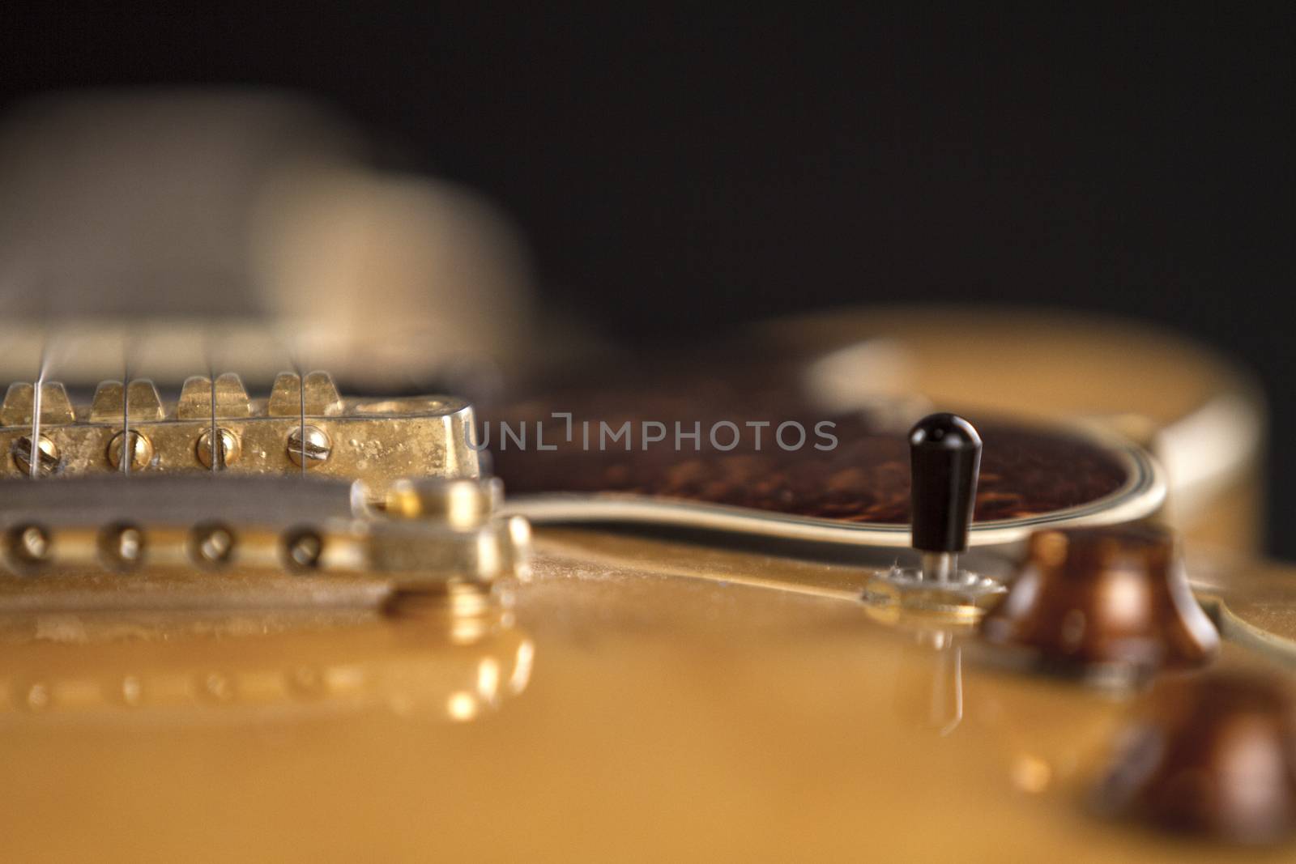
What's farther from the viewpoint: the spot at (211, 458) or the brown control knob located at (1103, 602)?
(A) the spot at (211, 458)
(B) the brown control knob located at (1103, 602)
A
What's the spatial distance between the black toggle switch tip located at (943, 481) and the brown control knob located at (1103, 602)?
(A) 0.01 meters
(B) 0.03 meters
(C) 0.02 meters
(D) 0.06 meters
B
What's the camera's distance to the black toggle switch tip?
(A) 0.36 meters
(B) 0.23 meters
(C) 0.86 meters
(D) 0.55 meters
B
